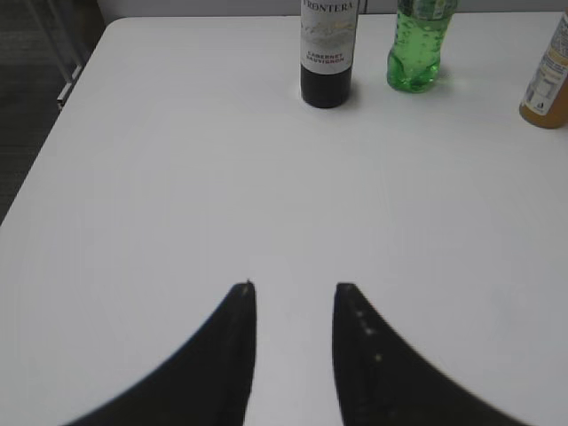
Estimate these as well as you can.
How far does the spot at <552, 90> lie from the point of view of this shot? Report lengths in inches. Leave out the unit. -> 19.2
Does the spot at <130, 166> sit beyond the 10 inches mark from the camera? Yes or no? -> Yes.
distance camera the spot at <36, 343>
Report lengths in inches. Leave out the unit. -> 14.7
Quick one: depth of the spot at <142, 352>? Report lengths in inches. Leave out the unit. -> 14.3
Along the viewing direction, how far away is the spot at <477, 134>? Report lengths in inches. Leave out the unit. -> 20.3
